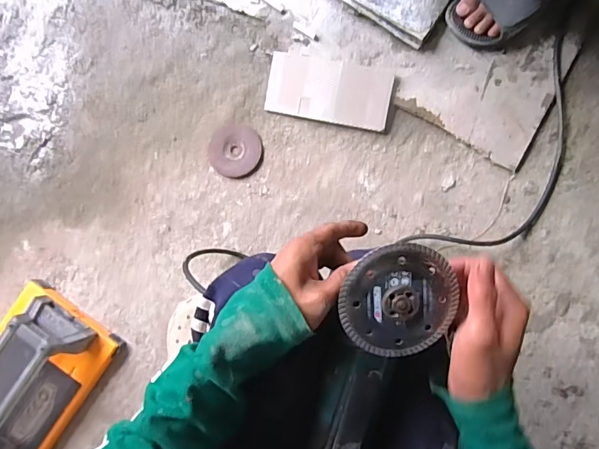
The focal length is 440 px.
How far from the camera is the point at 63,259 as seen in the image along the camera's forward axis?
859 millimetres

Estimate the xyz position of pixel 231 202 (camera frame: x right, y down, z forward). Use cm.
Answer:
(-12.3, -4.0, 81.8)

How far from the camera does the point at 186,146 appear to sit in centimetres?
83.7

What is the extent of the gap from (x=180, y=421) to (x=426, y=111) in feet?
2.055

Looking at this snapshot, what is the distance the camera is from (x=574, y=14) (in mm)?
723

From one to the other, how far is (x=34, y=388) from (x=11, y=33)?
68.0cm

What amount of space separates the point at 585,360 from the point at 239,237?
635 mm

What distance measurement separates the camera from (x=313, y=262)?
14.42 inches

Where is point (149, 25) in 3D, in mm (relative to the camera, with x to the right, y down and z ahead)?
(-285, -382, 864)

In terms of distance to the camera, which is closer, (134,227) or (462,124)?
(462,124)

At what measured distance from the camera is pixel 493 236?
74.3cm

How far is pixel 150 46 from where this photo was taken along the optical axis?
0.858 meters

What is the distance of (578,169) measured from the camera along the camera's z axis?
0.726m

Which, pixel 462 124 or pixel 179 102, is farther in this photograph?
pixel 179 102

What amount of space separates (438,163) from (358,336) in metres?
0.493

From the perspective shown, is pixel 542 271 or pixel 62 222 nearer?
pixel 542 271

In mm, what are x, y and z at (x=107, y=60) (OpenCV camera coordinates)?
(-365, -316, 872)

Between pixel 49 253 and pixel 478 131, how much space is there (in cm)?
81.5

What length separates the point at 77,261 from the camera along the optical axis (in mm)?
855

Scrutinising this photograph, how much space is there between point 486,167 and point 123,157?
26.38 inches

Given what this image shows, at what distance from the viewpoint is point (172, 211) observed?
0.834 m
